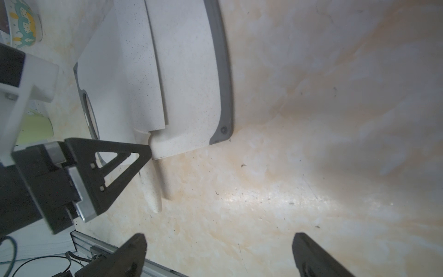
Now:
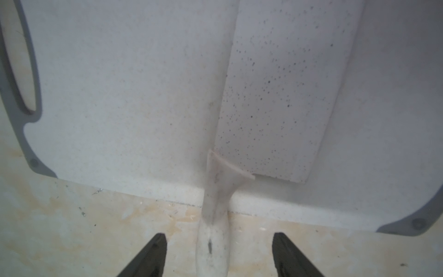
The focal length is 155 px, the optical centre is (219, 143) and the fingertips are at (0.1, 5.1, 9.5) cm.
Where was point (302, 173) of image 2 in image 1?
[165, 122]
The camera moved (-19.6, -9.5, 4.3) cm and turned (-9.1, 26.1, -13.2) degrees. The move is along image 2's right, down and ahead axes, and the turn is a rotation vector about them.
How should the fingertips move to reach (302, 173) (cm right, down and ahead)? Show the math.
In image 1: (165, 122)
Lens distortion: small
Without the rotation = (165, 122) rotated by (9.1, -26.1, 13.2) degrees = (70, 57)
Disparity in x = 70 - 302 = -232 px
Pixels from centre = 70 - 219 = -149 px
Depth = (focal length * move right - pixels from centre * move ahead) / disparity = (155 * (-19.6) - (-149) * 4.3) / (-232) = (-3038 - (-640.7)) / (-232) = -2397.3 / (-232) = 10.3 cm
Right of the camera = (x - centre x) * depth / focal length = (302 - 219) * 10.3 / 155 = 5.5 cm
Down from the camera = (y - centre y) * depth / focal length = (173 - 143) * 10.3 / 155 = 2.0 cm
Offset = (right, down, depth) - fingertips = (5.5, 2.0, 10.3) - (0.1, 5.1, 9.5) = (5.4, -3.1, 0.8) cm
Between the fingers? no
